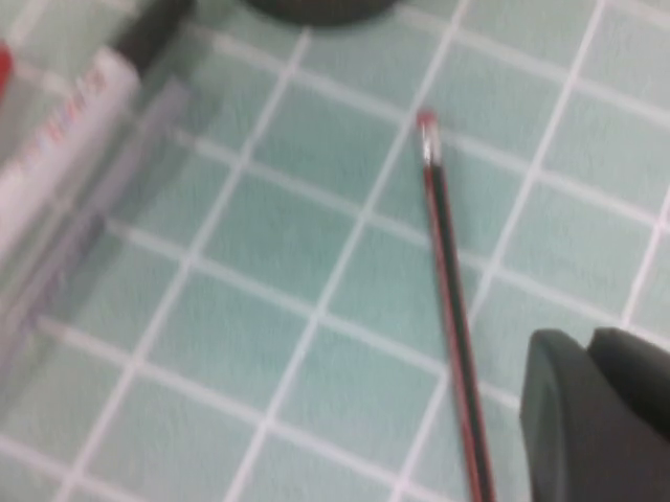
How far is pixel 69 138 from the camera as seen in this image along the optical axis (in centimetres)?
21.7

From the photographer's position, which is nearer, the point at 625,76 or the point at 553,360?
the point at 553,360

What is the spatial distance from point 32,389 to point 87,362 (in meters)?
0.02

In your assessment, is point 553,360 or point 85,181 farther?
point 85,181

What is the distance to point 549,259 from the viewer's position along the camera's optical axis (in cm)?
22.8

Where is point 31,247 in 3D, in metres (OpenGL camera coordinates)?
(-0.102, 0.004, -0.221)

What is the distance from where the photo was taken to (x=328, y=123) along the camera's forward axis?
0.23 m

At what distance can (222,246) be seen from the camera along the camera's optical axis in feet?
0.73

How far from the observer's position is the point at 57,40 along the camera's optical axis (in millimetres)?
238

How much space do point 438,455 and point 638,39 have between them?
0.580 feet

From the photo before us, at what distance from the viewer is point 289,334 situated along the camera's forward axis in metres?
0.22

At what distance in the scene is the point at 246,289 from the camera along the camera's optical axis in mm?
221

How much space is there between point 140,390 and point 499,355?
0.12 metres

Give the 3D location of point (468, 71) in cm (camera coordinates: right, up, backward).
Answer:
(5.4, 7.1, -24.2)

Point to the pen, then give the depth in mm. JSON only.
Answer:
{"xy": [452, 304], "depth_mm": 221}

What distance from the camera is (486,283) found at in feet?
0.74

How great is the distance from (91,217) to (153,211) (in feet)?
0.07
